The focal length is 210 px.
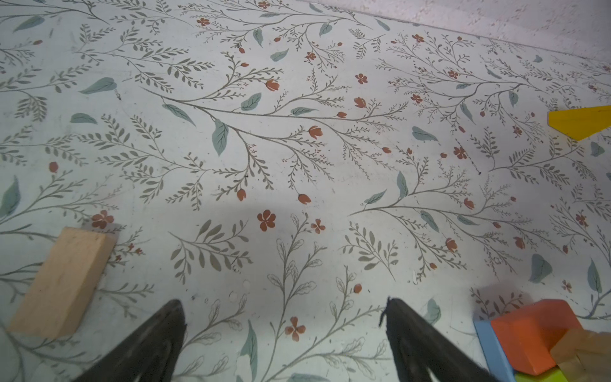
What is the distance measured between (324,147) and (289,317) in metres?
0.150

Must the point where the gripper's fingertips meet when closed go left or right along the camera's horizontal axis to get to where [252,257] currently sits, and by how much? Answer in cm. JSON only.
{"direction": "left", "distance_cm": 2.7}

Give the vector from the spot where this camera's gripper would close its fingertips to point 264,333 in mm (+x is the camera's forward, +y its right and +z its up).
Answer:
(59, -15, -46)

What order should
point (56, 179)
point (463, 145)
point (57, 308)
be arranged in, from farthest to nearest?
point (463, 145), point (56, 179), point (57, 308)

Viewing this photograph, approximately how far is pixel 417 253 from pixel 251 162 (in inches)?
6.71

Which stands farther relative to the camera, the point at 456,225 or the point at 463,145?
the point at 463,145

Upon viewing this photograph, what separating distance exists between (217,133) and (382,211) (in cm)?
17.5

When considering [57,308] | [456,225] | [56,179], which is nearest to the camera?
[57,308]

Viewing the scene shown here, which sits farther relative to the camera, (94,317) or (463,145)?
(463,145)

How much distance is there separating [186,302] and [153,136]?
0.467ft

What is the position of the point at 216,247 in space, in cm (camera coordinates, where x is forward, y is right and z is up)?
(17.1, -5.6, -4.3)

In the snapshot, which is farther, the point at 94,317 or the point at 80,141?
the point at 80,141

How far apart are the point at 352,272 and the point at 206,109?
0.203m

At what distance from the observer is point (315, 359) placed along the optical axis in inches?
5.96

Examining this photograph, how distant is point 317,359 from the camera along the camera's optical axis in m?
0.151

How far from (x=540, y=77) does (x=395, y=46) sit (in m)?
0.237

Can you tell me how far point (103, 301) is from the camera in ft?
0.483

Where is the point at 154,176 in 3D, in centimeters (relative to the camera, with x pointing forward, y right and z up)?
(18.7, -11.4, 1.1)

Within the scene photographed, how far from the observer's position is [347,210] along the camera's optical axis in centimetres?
19.9

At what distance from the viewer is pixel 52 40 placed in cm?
22.9

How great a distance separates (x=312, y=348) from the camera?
15.4cm

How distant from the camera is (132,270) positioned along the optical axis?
15.7cm

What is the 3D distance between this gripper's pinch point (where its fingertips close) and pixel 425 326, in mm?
53

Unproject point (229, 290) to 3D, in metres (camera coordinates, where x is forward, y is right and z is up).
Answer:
(0.161, -0.043, -0.071)

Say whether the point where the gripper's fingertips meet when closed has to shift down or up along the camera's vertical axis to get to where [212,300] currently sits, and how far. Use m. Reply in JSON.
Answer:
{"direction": "down", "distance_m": 0.025}

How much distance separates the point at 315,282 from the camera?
17.1cm

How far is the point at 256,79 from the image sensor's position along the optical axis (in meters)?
0.248
